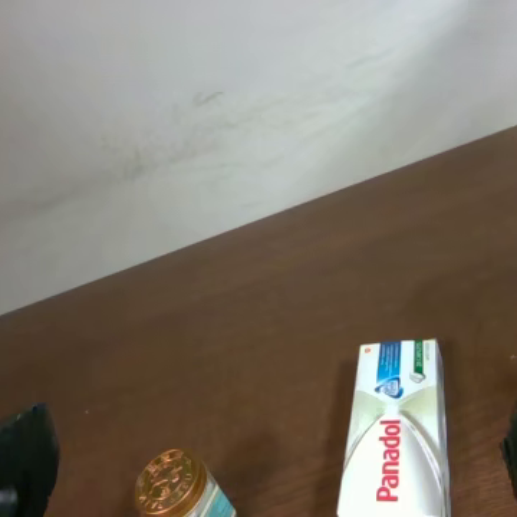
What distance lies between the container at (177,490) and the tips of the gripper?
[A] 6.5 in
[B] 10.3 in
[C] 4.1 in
A
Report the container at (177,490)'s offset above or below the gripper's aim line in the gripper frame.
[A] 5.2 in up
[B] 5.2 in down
B
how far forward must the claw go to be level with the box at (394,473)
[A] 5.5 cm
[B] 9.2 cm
B
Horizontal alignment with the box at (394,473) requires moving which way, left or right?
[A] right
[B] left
A
